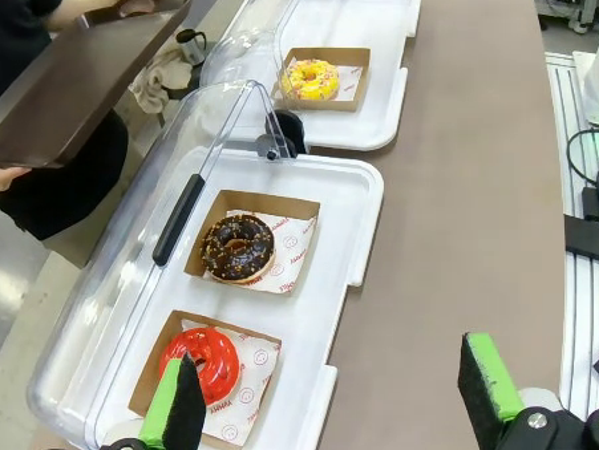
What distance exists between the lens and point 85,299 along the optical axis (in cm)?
40.8

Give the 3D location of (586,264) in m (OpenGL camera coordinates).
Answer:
(0.454, -0.065, -0.668)

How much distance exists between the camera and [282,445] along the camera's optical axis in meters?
0.46

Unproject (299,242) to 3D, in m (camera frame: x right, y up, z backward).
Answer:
(0.000, -0.022, -0.598)

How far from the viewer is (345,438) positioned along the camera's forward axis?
465 mm

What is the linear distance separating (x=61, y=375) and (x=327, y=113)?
51.7 centimetres

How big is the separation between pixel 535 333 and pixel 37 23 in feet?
2.73

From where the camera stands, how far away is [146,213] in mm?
430

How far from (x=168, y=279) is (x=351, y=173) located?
27.6 centimetres

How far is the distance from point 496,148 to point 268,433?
484 millimetres

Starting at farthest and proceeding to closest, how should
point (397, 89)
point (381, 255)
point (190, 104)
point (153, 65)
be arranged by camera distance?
point (153, 65) → point (397, 89) → point (381, 255) → point (190, 104)

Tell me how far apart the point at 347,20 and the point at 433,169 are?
38.8 centimetres

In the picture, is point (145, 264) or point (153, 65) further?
point (153, 65)

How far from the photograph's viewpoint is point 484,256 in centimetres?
55.6

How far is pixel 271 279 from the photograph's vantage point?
57.4 cm

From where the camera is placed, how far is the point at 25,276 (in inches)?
68.19

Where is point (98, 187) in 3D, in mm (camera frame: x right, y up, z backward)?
(-359, 66, -809)

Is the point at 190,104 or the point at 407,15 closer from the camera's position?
the point at 190,104

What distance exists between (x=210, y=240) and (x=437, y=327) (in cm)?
29.3

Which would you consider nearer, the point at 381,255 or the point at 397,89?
the point at 381,255

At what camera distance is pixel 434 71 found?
0.75m

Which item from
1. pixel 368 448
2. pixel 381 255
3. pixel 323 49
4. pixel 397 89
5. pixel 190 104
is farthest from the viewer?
pixel 323 49

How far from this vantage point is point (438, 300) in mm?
535
